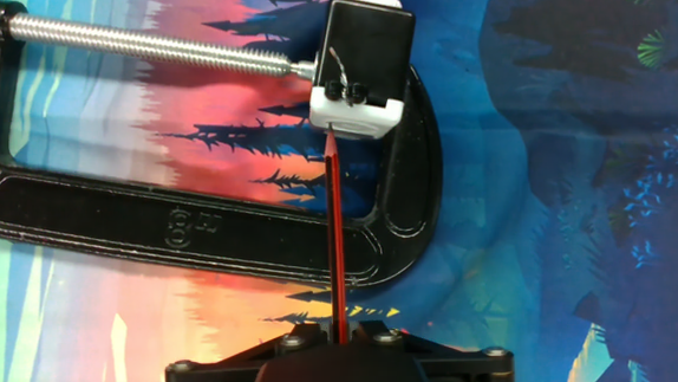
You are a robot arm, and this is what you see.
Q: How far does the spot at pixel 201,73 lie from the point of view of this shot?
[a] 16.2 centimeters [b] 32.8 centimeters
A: b
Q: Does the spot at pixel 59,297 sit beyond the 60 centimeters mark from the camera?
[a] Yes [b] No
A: b
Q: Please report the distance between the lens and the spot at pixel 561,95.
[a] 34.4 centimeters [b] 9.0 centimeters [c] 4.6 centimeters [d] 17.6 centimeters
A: a
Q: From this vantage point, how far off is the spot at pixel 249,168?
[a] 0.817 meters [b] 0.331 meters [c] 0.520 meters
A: b
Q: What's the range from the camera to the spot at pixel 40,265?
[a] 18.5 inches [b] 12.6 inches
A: b
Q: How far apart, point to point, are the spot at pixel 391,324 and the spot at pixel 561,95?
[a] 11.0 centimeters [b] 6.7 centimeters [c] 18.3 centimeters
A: c
